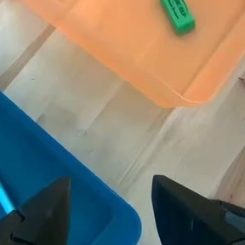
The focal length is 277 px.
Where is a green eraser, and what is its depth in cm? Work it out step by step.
Pixel: (177, 9)
Endpoints: (167, 15), (186, 5)
Size in the image = √((186 − 167)² + (15 − 5)²) = 21 px
True size ≈ 2.2 cm
Distance from the camera = focal length × true size / size in the image = 277 × 2.2 / 21 = 29.0 cm
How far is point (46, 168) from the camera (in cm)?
26.7
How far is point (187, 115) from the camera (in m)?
0.28
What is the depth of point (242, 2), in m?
0.29
